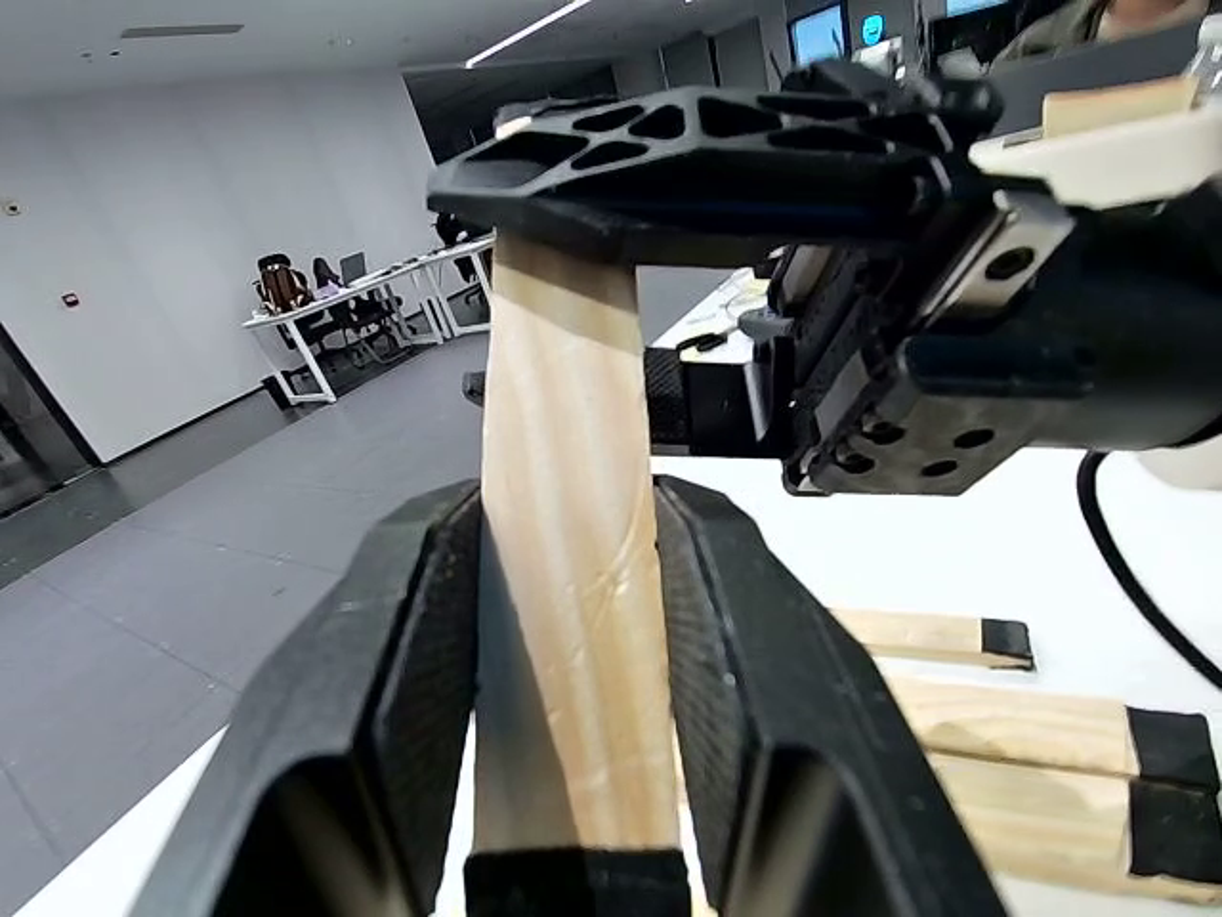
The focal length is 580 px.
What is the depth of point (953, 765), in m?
0.254
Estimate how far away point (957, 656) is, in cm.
29.5
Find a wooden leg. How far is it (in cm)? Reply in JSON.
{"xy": [575, 765], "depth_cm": 7.8}
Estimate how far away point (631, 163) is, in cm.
9.4
